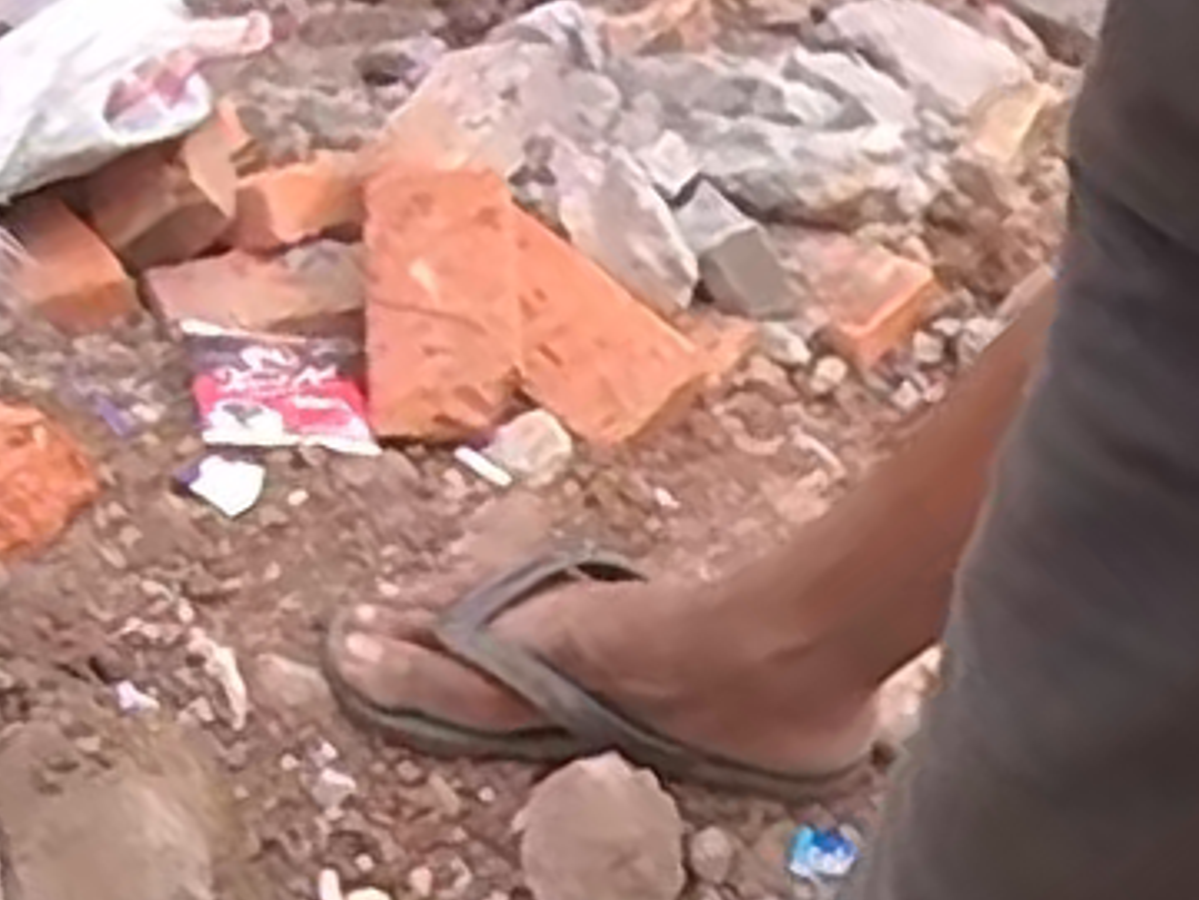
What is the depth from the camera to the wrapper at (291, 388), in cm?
99.6
